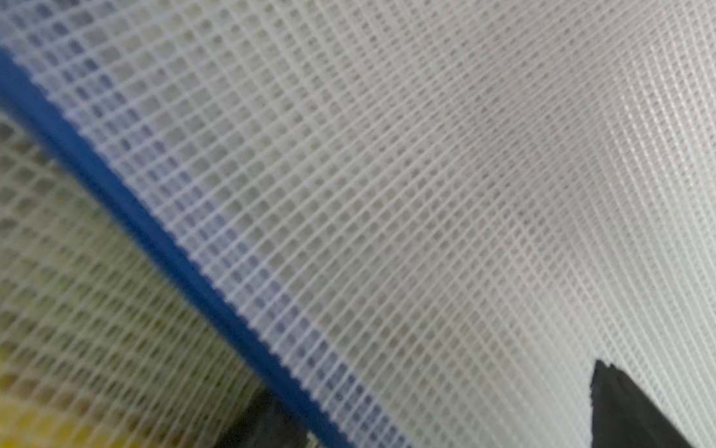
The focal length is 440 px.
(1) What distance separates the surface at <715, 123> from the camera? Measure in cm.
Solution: Close to 9.1 centimetres.
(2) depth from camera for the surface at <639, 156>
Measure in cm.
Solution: 9.3 centimetres.
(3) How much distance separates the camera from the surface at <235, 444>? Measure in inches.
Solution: It's about 3.3 inches away.
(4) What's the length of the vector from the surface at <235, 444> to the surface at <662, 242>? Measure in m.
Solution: 0.104 metres
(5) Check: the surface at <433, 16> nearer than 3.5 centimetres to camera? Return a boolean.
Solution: false
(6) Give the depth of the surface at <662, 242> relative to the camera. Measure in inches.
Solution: Maybe 4.0 inches.
